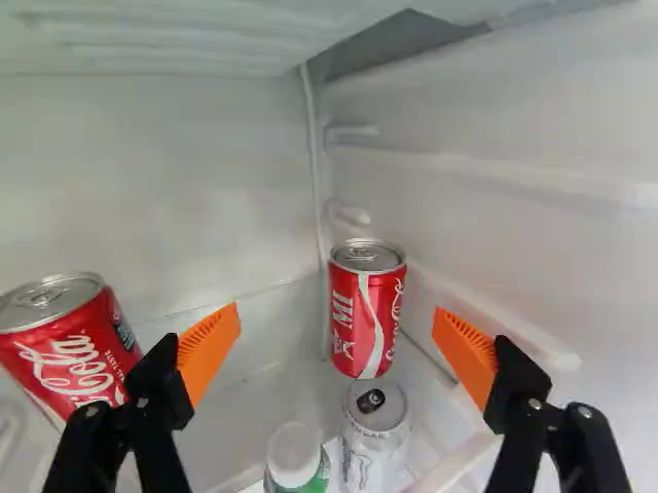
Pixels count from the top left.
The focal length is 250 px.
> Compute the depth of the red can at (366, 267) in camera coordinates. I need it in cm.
~16.4 cm
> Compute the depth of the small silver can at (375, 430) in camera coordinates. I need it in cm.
~18.4 cm
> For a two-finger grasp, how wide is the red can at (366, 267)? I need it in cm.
~4.9 cm
